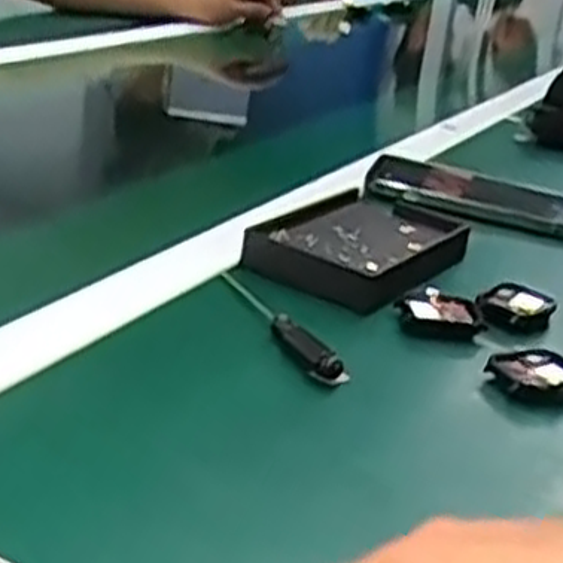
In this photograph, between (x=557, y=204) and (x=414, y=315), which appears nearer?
(x=414, y=315)

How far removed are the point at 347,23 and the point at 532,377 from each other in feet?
4.46

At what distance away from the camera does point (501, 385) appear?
0.53 metres

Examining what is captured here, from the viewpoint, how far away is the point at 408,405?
502 millimetres

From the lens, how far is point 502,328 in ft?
1.92

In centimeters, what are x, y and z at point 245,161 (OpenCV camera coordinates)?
(-5.9, -19.4, 171.1)

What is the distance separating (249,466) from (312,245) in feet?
0.69

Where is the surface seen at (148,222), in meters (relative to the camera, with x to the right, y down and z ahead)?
(-0.249, -0.110, 1.963)

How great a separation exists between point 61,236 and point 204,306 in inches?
59.25

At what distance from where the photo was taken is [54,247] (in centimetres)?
205.0

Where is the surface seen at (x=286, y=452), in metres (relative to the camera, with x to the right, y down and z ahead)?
(0.002, 0.075, 0.459)

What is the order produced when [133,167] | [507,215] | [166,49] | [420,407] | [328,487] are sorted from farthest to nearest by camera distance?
[133,167] → [166,49] → [507,215] → [420,407] → [328,487]

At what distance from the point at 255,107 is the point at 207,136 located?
0.369 ft

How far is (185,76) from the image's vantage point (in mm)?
1532

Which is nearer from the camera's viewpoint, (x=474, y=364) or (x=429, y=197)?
(x=474, y=364)

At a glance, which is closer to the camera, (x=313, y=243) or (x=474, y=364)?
(x=474, y=364)

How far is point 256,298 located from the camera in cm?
57.7

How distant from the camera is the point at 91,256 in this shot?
6.722 ft

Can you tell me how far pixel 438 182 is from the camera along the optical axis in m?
0.81

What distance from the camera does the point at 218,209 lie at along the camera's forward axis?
186.3cm

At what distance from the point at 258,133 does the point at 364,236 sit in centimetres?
100.7

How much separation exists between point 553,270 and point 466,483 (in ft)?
1.04

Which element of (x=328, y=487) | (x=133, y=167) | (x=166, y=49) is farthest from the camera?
(x=133, y=167)
